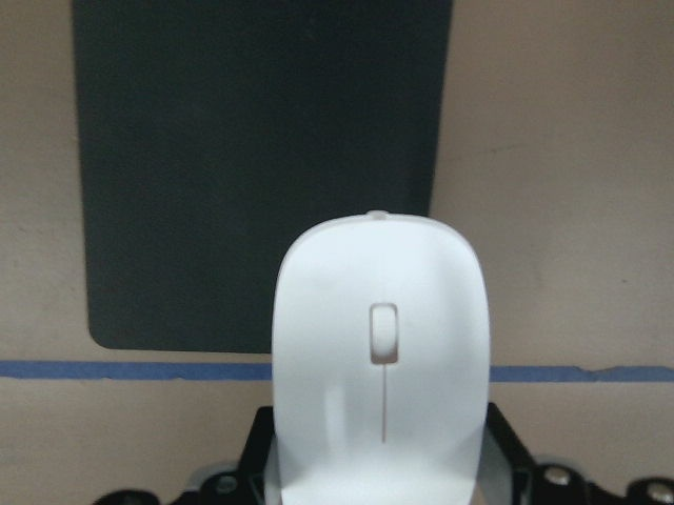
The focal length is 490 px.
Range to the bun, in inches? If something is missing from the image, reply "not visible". not visible
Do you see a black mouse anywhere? No
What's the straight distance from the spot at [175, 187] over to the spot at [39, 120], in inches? 2.5 inches or so.
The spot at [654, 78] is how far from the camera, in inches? About 9.3 inches from the camera.
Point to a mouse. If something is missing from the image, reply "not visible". [382, 369]
